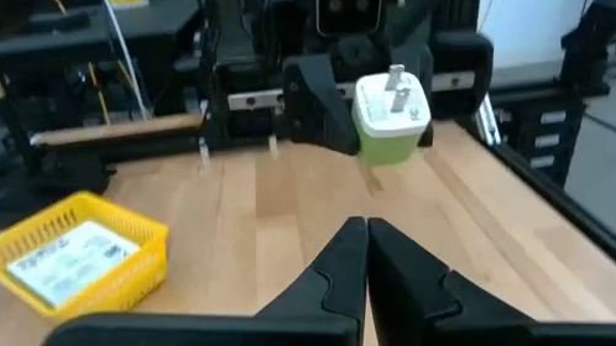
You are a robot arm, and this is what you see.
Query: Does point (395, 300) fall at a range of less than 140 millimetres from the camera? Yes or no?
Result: yes
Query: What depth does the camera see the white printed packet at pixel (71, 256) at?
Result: Its depth is about 388 millimetres.
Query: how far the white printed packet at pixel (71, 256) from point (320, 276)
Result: It's about 396 millimetres.
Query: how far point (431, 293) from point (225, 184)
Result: roughly 503 millimetres
